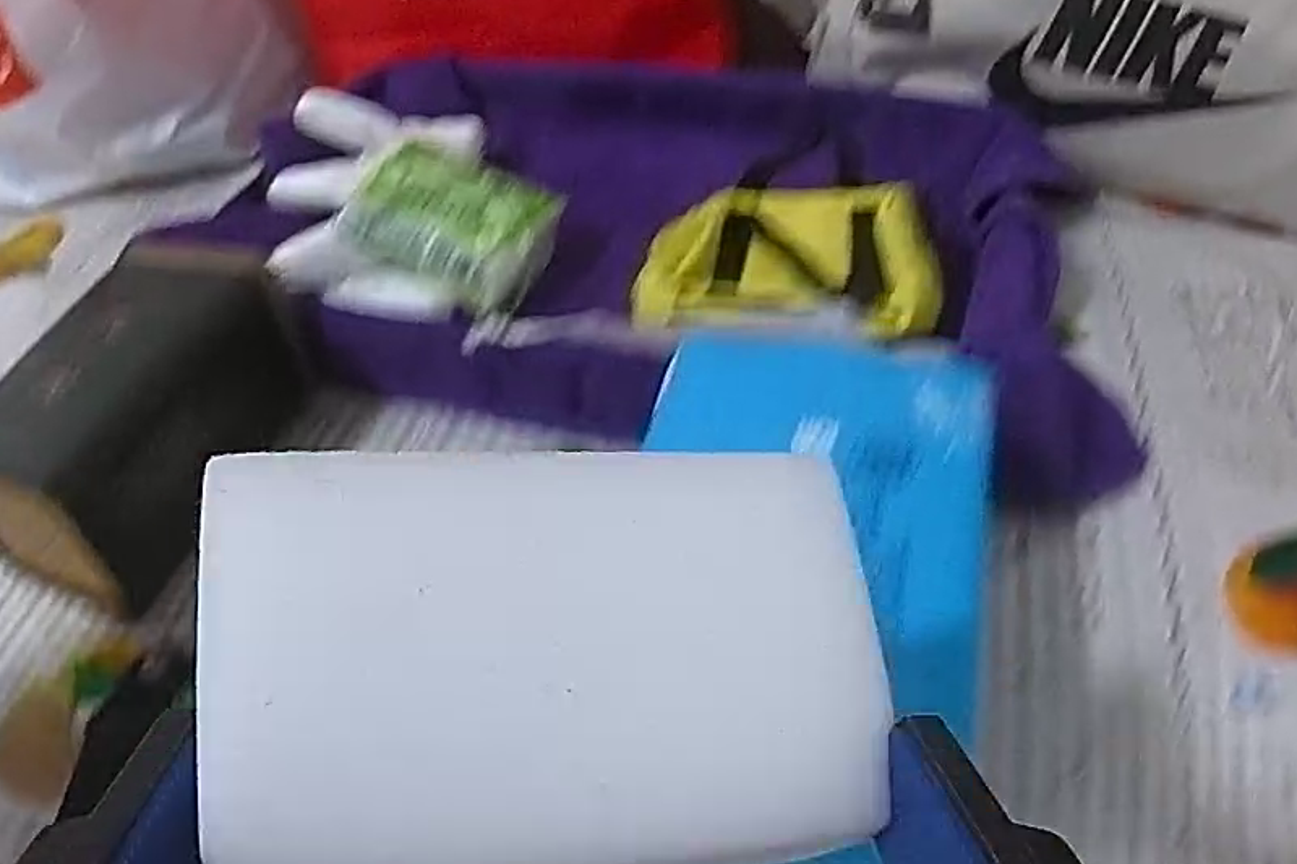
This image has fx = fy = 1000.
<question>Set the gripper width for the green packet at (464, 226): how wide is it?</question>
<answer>0.048 metres</answer>
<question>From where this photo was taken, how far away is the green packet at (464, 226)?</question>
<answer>0.372 metres</answer>
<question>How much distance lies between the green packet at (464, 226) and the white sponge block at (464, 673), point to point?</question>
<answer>0.292 metres</answer>
